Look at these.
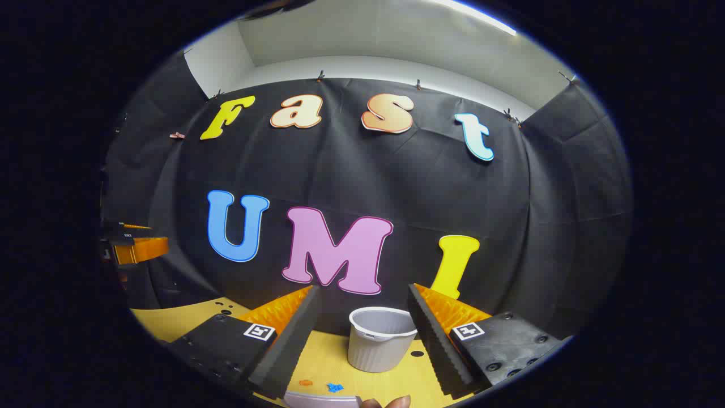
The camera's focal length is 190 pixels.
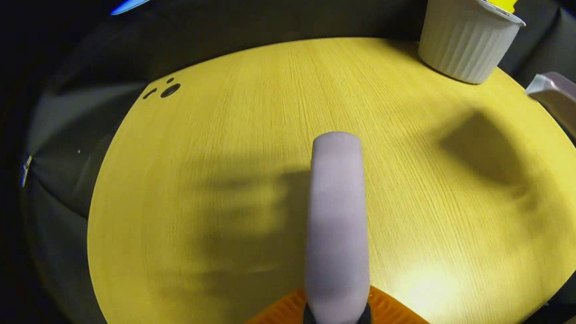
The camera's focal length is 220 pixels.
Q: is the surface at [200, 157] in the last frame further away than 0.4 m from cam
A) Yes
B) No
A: B)
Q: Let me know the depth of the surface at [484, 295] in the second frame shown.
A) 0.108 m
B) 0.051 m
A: A)
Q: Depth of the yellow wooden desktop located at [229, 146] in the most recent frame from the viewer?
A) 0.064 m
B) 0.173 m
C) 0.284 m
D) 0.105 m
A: C)
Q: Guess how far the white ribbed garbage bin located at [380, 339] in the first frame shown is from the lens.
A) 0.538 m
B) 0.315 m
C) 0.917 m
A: B)
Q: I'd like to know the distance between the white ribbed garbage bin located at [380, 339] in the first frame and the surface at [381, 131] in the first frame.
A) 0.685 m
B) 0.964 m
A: A)
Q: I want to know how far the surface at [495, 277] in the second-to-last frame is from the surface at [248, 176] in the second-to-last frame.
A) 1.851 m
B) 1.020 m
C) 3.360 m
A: B)
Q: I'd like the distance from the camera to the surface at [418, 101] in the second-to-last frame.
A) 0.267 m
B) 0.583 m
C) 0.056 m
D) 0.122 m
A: B)
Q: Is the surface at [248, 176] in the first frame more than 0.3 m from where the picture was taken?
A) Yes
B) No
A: A)
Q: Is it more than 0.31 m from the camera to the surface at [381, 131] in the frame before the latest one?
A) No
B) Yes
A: B)
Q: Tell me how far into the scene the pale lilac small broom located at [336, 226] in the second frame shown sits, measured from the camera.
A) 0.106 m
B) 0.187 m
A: A)
